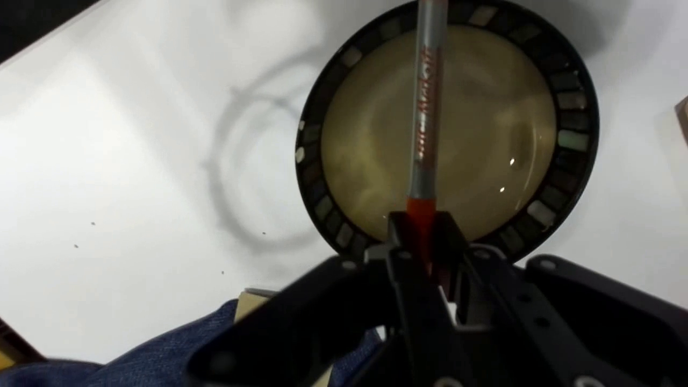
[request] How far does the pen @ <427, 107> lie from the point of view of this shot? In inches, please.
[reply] The pen @ <427, 107> sits about 6.1 inches away.
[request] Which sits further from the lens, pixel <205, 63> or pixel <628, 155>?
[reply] Pixel <628, 155> sits farther back.
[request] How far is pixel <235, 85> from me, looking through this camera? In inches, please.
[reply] Pixel <235, 85> sits about 11.6 inches away.
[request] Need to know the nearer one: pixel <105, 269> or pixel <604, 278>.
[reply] pixel <604, 278>
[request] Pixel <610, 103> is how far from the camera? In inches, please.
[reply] I'd say 12.4 inches.
